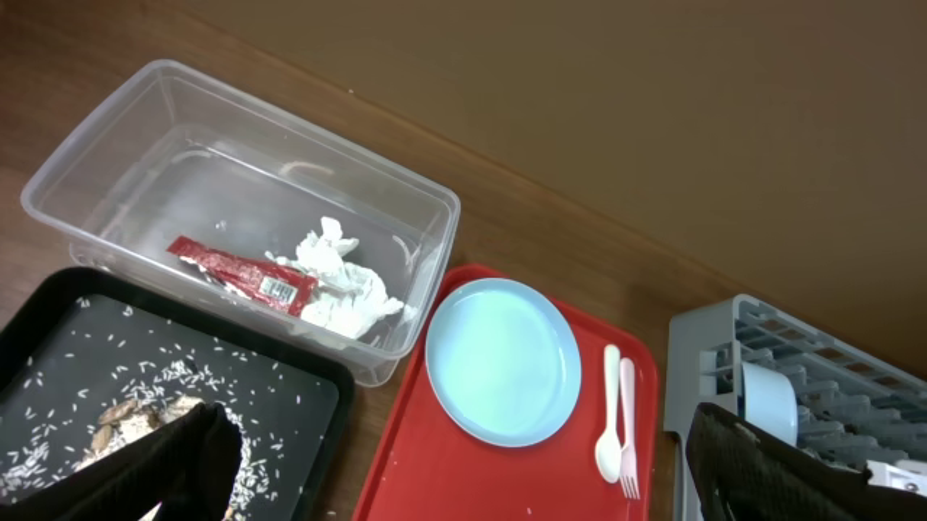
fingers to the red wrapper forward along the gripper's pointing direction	32 centimeters
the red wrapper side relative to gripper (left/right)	Left
